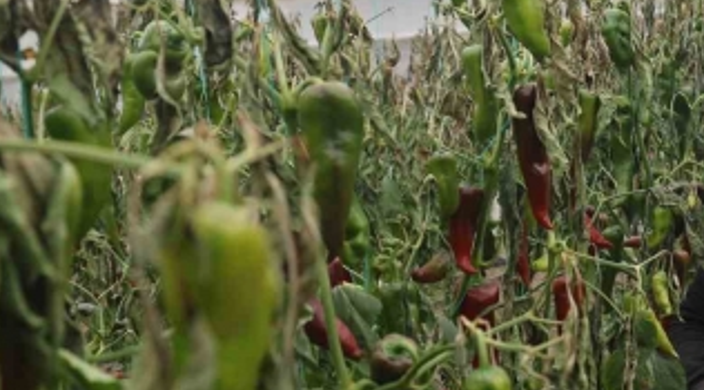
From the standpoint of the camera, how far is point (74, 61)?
0.96m

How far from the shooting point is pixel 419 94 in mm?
2524

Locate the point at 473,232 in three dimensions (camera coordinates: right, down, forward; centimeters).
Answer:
(17, 5, 176)

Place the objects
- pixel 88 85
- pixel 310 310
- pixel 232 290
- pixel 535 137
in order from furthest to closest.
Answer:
pixel 535 137 → pixel 310 310 → pixel 88 85 → pixel 232 290

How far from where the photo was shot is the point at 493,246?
1974 mm

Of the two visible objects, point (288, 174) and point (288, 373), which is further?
point (288, 174)

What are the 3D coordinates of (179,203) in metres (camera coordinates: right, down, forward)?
(-0.08, 0.00, 0.62)

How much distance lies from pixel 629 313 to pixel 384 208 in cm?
42

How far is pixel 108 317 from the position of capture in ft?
7.08

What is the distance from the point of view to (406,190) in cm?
219

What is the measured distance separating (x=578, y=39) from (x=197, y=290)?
1772 millimetres

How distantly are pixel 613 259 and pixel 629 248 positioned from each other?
7 cm

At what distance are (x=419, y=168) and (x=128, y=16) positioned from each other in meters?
0.59

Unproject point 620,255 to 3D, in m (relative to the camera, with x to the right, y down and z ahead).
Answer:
(0.49, 0.11, 2.22)

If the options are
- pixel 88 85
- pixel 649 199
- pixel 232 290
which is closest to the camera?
pixel 232 290

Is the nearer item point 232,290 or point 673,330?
point 232,290

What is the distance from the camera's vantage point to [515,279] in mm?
2036

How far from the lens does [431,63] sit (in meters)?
2.70

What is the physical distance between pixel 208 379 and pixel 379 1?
6214 mm

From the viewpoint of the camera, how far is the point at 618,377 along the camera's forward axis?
1783mm

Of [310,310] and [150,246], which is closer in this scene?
[150,246]

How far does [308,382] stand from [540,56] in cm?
56

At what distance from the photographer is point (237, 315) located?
2.07 ft
